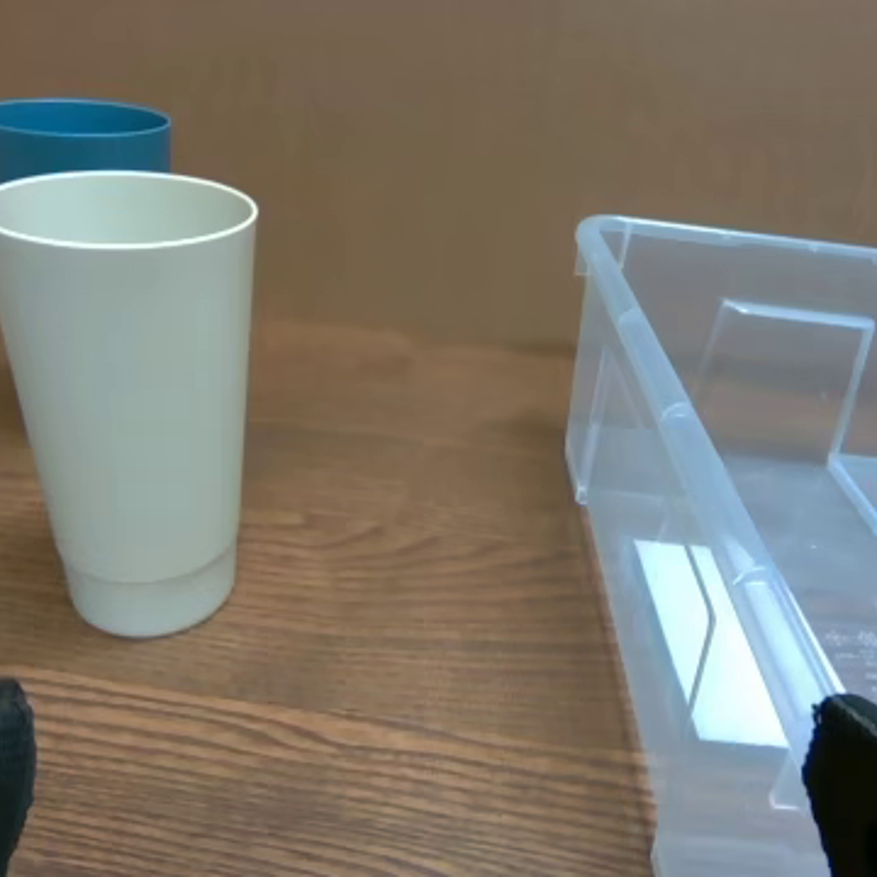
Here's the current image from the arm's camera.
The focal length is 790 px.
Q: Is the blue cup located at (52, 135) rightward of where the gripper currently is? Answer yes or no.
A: no
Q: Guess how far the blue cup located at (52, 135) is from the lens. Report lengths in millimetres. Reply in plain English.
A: About 343 mm from the camera.
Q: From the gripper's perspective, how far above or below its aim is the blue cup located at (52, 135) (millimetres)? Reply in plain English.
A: Approximately 41 mm up.
